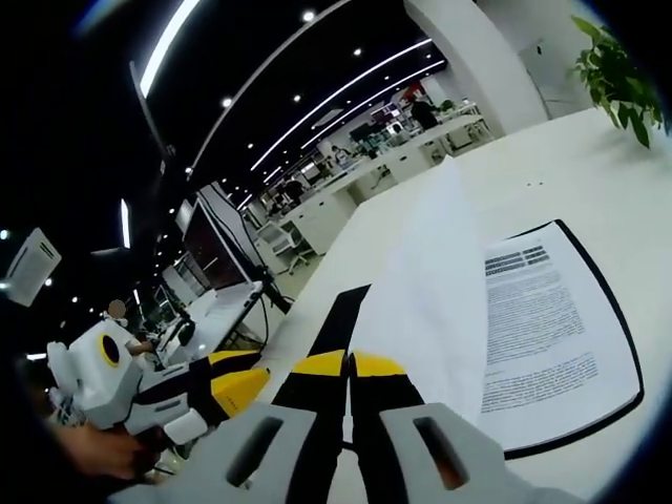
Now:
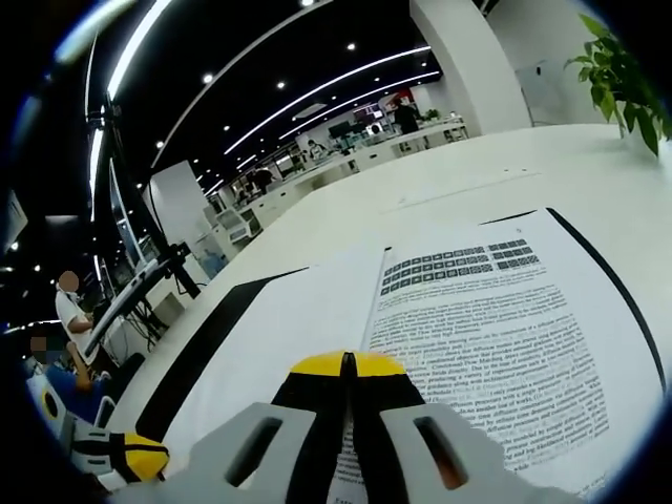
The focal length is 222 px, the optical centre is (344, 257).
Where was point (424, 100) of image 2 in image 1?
[436, 90]
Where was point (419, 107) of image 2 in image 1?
[432, 98]
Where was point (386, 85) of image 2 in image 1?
[397, 81]
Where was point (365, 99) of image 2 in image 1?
[379, 98]
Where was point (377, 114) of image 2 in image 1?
[395, 113]
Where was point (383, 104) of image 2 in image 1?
[397, 100]
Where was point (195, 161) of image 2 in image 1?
[224, 180]
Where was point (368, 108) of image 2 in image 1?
[385, 109]
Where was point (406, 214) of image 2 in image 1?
[464, 229]
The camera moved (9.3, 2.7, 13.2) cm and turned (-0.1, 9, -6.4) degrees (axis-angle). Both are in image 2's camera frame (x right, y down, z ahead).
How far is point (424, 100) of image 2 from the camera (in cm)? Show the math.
Match in image 1: (436, 90)
Lens distortion: too large to triangulate
Estimated depth: about 481.3 cm
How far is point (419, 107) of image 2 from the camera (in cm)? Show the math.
Match in image 1: (432, 98)
Lens distortion: too large to triangulate
Estimated depth: about 496.7 cm
